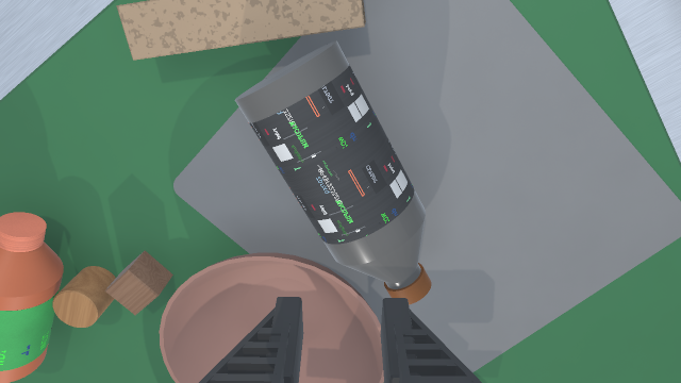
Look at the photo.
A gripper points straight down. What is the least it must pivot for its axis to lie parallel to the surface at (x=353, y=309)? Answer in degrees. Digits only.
44
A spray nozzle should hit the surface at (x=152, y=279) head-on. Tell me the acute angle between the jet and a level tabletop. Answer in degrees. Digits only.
0
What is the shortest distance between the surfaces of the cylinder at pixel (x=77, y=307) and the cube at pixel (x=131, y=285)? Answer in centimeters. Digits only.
1.0
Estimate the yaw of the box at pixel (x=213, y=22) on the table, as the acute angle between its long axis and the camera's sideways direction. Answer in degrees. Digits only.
8
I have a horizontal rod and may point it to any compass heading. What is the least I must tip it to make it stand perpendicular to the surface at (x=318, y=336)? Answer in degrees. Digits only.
84
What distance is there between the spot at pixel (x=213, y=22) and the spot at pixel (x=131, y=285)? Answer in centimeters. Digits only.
20.5
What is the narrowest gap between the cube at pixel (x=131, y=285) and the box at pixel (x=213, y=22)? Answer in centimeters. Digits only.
15.6
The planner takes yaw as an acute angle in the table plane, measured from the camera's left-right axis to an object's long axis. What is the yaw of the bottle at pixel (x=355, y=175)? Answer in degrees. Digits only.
61
